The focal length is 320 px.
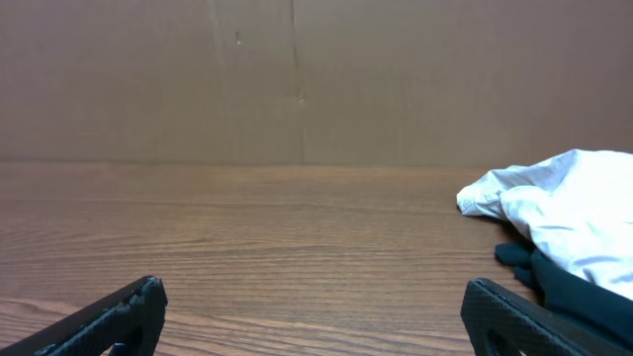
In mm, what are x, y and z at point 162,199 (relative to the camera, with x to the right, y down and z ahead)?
(-258, 39, 546)

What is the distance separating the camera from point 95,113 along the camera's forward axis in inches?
26.03

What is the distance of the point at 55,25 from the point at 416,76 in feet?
2.18

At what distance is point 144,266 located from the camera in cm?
39.1

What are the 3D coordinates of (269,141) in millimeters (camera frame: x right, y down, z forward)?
(-87, -68, 634)

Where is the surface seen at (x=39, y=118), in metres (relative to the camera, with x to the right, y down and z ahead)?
(-0.592, -0.126, 0.685)

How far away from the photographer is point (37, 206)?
542 mm

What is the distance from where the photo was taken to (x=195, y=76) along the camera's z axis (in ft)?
1.96

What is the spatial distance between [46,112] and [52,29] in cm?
18.0

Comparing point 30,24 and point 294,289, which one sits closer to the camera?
point 294,289

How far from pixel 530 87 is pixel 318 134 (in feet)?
1.20

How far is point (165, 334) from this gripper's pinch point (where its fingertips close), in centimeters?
27.4

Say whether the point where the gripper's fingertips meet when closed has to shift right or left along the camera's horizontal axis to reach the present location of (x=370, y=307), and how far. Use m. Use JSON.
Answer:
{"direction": "right", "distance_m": 0.057}

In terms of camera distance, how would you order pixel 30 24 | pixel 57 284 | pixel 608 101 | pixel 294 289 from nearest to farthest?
pixel 294 289 < pixel 57 284 < pixel 608 101 < pixel 30 24

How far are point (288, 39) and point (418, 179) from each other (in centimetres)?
33.2

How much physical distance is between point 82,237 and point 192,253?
0.591 ft

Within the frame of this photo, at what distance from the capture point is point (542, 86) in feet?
1.72

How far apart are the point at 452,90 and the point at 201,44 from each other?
1.466 ft

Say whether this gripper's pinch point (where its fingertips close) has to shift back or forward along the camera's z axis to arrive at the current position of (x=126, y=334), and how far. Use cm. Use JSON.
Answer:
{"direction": "back", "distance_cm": 1.8}

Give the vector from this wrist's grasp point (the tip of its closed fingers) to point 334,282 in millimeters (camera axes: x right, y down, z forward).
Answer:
(24, 81, 257)

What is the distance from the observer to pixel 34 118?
2.253ft

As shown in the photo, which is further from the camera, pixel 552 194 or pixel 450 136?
pixel 450 136

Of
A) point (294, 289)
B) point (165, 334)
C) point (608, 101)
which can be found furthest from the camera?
point (608, 101)

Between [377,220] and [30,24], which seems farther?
[30,24]

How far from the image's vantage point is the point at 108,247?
16.84 inches

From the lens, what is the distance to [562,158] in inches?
16.57

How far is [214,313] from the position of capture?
32.0 cm
